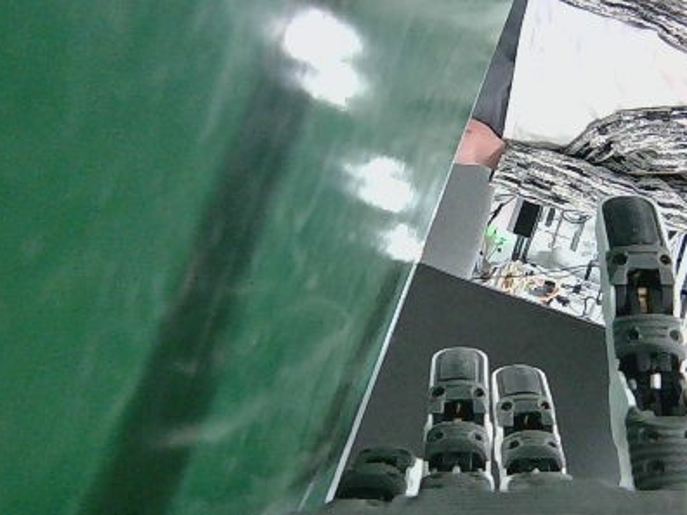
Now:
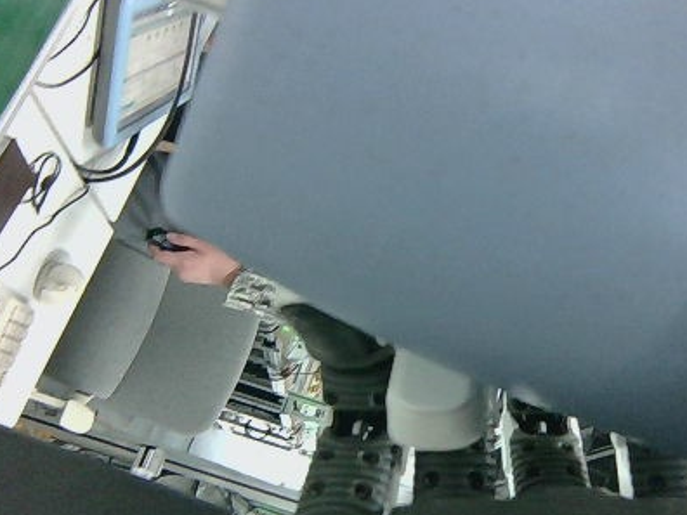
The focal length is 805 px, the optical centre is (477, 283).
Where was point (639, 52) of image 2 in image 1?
out of view
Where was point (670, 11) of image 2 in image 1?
out of view
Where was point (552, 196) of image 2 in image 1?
out of view
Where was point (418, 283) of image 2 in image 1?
out of view
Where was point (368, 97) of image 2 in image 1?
out of view
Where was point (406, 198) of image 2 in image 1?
out of view
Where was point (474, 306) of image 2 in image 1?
out of view
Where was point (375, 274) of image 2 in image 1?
out of view
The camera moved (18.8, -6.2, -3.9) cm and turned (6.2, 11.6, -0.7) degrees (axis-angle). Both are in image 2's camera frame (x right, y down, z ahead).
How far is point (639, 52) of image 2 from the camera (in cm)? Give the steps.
Same point in image 1: out of view, so can't triangulate
Depth by eye: about 11.4 cm
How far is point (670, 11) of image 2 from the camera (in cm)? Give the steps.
Same point in image 1: out of view, so can't triangulate
Depth by eye: about 11.9 cm
